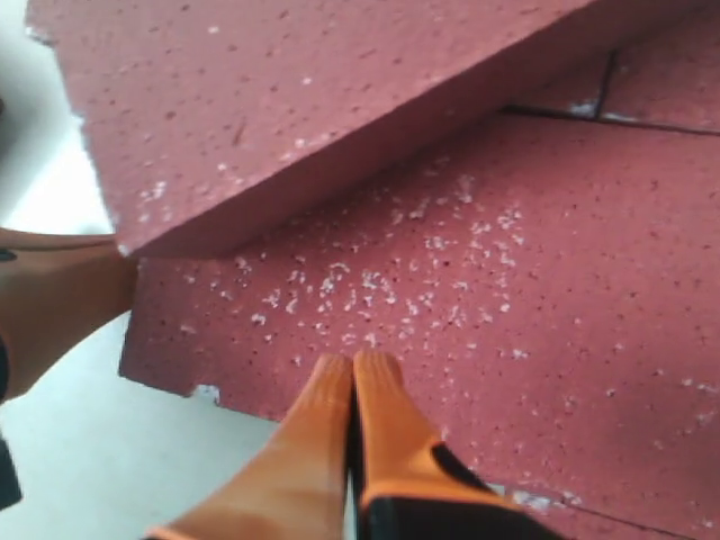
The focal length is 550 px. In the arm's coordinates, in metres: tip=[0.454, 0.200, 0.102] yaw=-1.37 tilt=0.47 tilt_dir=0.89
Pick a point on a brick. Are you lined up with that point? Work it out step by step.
Brick: at (233, 113)
Spot straight below the gripper: (418, 340)
Error right in the picture ≈ -0.044 m
Error up in the picture ≈ 0.068 m
Picture right, in the arm's axes = (cos(yaw), sin(yaw)) = (cos(-1.37), sin(-1.37)) = (0.199, -0.980)
Picture up, in the arm's axes = (-sin(yaw), cos(yaw)) = (0.980, 0.199)
Move = error right × picture right + error up × picture up = -0.044 × (0.199, -0.980) + 0.068 × (0.980, 0.199) = (0.058, 0.057) m
New position = tip + move = (0.454, 0.200) + (0.058, 0.057) = (0.512, 0.257) m
Length of the move = √(0.058² + 0.057²) = 0.081 m
Lined up (within 0.02 m)? 0.081 ≥ 0.02, so no
